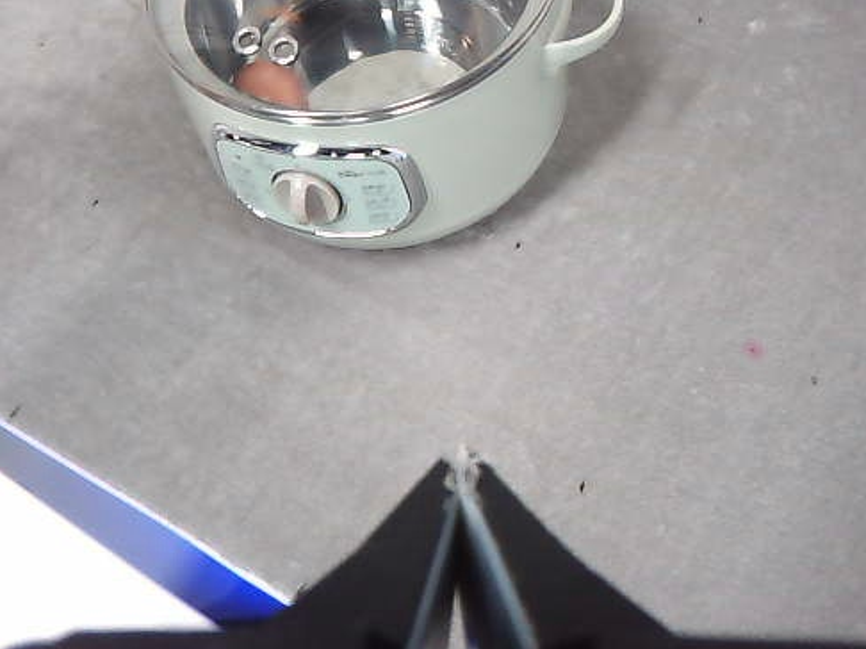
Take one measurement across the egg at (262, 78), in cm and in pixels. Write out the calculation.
Physical size ≈ 4.8 cm
Edges: (238, 71), (306, 93)
Size in the image = sqrt((306 - 238)^2 + (93 - 71)^2) = 71 px
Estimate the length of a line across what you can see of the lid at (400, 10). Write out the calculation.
Physical size ≈ 22.4 cm
Edges: (148, 10), (547, 10)
Size in the image = 547 - 148 = 399 px
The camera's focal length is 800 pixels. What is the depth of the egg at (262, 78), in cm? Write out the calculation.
Distance from the camera = focal length * physical size / size in the image = 800 * 4.8 / 71 = 54.1 cm
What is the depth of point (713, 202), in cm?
52.2
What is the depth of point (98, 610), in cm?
42.8
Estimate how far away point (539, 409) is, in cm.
46.7
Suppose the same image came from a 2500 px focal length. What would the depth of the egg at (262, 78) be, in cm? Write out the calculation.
Distance from the camera = focal length * physical size / size in the image = 2500 * 4.8 / 71 = 169.0 cm
